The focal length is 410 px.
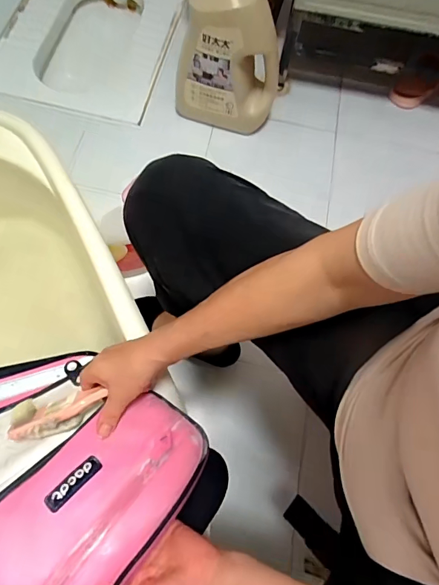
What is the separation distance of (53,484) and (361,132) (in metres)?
0.999

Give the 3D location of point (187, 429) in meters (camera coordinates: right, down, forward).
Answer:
(-0.035, 0.140, 0.435)

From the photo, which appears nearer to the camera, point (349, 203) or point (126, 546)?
point (126, 546)

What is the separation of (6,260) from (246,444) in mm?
570

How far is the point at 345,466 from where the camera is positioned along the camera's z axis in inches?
14.99

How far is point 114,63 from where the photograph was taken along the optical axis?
1176 millimetres

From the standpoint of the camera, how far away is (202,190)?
39.8cm

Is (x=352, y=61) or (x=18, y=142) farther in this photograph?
(x=352, y=61)

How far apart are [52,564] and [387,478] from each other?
0.294 m

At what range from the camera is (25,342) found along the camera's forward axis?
0.828m

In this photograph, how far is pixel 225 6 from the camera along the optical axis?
2.228 ft

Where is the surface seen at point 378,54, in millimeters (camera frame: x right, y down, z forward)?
(347, -527, 877)

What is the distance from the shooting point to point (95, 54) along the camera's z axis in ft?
3.753

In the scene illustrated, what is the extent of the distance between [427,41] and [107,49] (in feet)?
2.823

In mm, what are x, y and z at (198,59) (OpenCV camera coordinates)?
(-44, -469, 778)

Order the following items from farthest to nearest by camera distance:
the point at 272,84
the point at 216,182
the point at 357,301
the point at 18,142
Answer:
the point at 272,84
the point at 18,142
the point at 216,182
the point at 357,301

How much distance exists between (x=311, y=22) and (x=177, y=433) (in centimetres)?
83.3

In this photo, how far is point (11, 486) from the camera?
1.453ft

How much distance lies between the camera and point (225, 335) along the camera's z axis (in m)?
0.390

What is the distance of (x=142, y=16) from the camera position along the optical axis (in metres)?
1.128

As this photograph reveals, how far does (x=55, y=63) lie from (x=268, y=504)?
1.217 m

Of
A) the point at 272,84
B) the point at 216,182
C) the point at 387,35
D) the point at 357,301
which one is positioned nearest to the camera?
the point at 357,301

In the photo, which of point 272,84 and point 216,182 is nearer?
point 216,182
